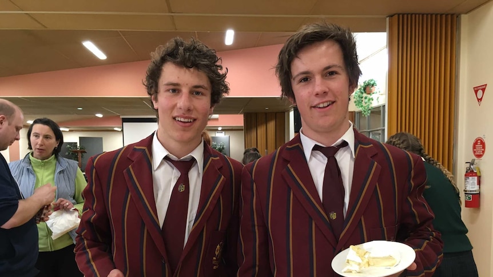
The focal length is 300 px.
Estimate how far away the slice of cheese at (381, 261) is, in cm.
90.6
